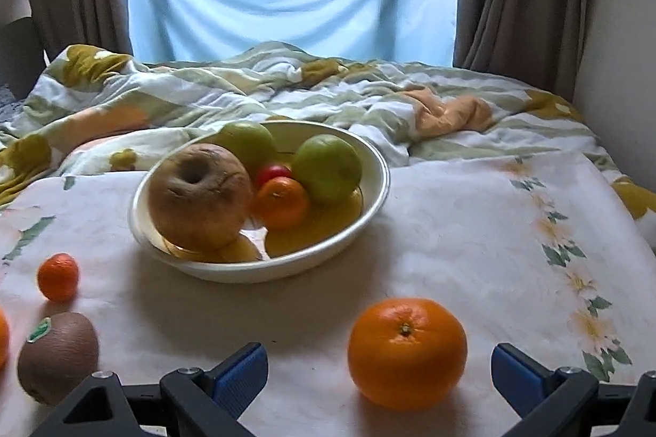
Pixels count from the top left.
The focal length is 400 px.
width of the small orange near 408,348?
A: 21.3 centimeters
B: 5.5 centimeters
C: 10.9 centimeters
B
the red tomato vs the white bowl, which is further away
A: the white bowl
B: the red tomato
A
